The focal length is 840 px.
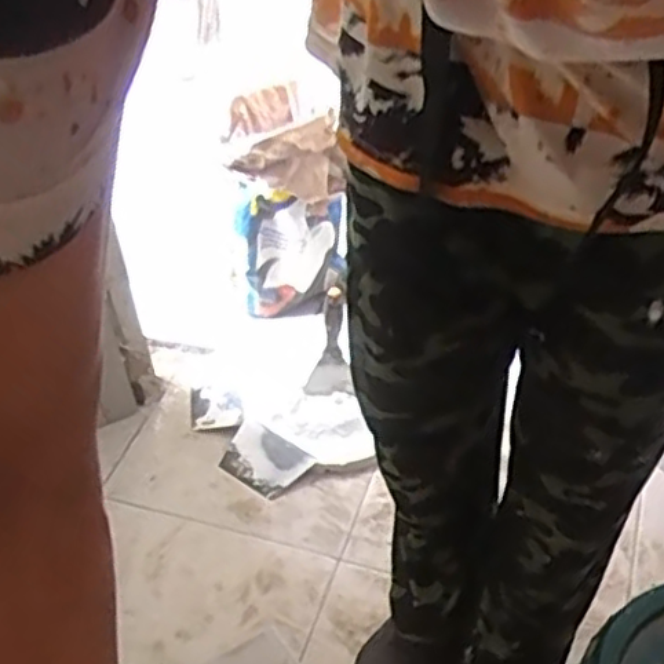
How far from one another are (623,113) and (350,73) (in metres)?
0.195

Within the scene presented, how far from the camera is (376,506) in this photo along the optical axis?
134.1 cm

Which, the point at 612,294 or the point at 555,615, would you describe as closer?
the point at 612,294

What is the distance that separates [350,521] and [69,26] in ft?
3.789

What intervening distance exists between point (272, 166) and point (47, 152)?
4.467 feet

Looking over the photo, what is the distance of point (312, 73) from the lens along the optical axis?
176.8cm

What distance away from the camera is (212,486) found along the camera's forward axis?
54.95 inches

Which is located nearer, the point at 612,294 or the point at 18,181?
the point at 18,181

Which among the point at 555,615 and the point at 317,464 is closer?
the point at 555,615

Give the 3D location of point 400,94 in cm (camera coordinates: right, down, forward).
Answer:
(4.6, -15.8, 61.9)

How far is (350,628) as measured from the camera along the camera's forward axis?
3.816ft

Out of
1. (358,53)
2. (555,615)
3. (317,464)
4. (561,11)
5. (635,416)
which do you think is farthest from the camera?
(317,464)

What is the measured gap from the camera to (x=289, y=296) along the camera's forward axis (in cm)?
185.4

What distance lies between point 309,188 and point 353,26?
3.435ft

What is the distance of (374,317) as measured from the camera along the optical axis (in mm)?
751

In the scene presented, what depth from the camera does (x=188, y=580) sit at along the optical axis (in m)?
1.201

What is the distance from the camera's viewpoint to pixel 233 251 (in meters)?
1.810

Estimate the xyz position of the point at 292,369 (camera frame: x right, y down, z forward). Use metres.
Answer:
(-0.094, 0.096, 1.970)

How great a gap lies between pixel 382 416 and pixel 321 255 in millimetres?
1035

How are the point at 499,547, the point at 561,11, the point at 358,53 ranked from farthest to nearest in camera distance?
the point at 499,547
the point at 358,53
the point at 561,11

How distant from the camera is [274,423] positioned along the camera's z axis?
4.894 ft

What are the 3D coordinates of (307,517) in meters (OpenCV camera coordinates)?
(-0.040, 0.304, 1.331)

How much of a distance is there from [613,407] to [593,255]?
0.476ft
